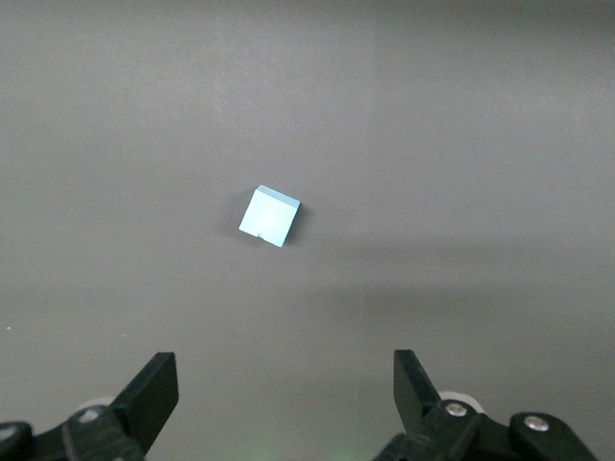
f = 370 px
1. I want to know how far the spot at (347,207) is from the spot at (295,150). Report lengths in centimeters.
11.1 centimeters.
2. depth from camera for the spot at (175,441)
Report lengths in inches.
24.8 inches.
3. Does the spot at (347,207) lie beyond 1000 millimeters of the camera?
No.
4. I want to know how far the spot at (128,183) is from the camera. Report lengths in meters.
0.540 meters.
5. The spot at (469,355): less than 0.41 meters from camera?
No.
